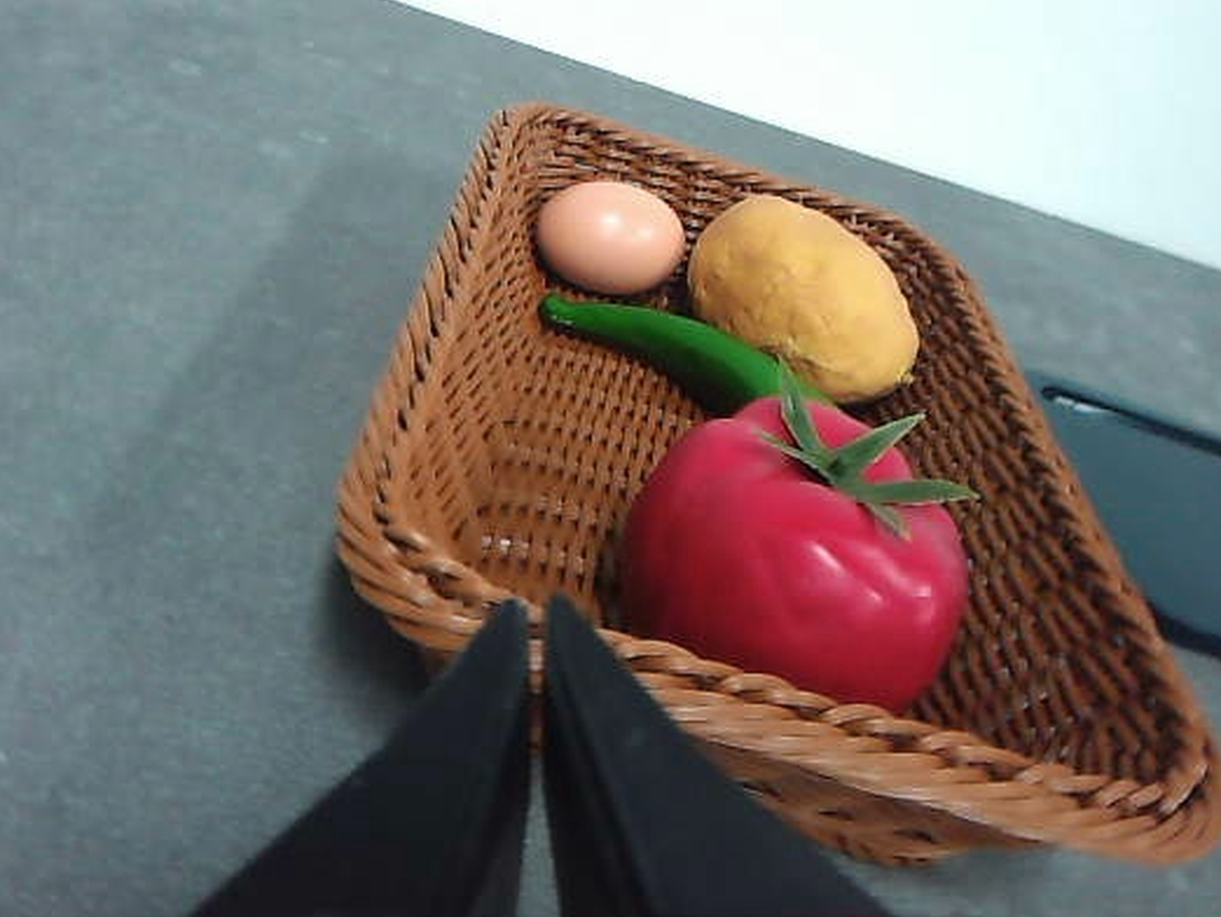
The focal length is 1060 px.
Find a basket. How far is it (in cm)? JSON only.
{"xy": [511, 440], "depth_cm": 32.9}
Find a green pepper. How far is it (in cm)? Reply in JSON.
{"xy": [723, 373], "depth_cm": 35.8}
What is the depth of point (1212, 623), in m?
0.38
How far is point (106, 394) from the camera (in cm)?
30.2
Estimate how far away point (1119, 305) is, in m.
0.64
